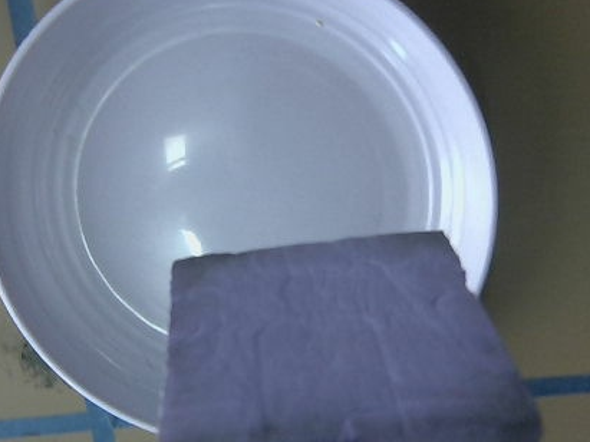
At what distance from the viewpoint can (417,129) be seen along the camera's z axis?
0.264m

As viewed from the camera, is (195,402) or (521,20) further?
(521,20)

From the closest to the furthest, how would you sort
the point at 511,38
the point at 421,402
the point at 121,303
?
1. the point at 421,402
2. the point at 511,38
3. the point at 121,303

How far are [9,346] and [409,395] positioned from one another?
0.238 metres

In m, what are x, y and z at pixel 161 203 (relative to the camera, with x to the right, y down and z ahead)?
(-0.055, -0.007, 0.273)

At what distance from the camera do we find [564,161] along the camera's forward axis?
0.276 m

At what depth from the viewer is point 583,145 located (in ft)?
0.900

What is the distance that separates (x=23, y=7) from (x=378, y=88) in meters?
0.141

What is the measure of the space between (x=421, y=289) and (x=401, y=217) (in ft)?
0.492

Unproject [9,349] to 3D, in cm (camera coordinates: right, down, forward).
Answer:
(-12.8, 5.8, 29.6)

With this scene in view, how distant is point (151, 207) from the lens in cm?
27.4

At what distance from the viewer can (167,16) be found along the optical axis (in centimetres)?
24.5

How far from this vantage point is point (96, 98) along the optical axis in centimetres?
25.6

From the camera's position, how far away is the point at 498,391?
0.363ft

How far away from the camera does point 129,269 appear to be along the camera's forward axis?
11.07 inches

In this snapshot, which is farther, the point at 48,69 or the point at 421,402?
the point at 48,69

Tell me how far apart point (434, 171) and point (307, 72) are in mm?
64

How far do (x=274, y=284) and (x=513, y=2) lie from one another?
0.588 feet

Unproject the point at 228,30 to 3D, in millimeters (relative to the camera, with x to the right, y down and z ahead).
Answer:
(-25, -73, 251)

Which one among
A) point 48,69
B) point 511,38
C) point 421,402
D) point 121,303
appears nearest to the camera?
point 421,402

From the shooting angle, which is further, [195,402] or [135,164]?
[135,164]

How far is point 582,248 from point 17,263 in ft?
0.770

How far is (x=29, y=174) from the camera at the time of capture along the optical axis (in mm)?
256
